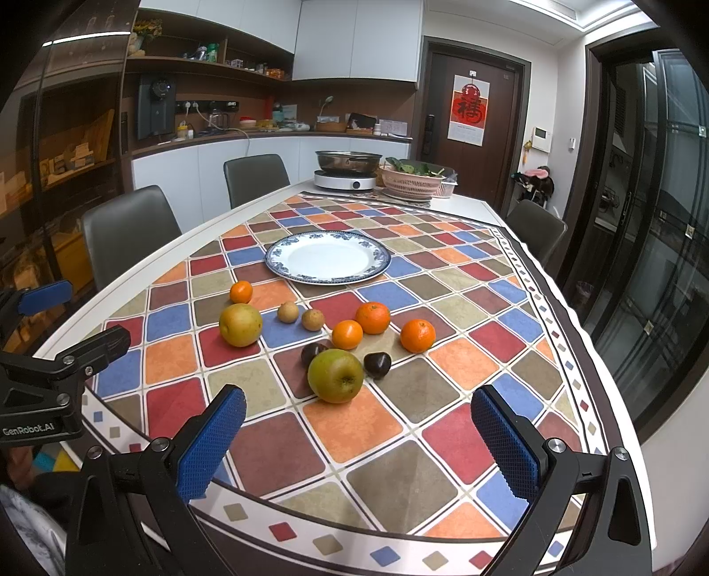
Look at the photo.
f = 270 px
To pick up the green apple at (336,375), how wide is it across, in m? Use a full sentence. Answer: Side to side, the width of the green apple at (336,375) is about 0.048 m.
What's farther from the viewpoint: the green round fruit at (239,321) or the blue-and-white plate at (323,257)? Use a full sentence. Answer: Comparing the blue-and-white plate at (323,257) and the green round fruit at (239,321), the more distant object is the blue-and-white plate.
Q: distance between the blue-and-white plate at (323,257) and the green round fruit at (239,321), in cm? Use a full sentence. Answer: Measured in 3D, the distance from the blue-and-white plate at (323,257) to the green round fruit at (239,321) is 24.6 cm.
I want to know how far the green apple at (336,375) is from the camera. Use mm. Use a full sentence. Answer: The green apple at (336,375) appears at a camera distance of 221 mm.
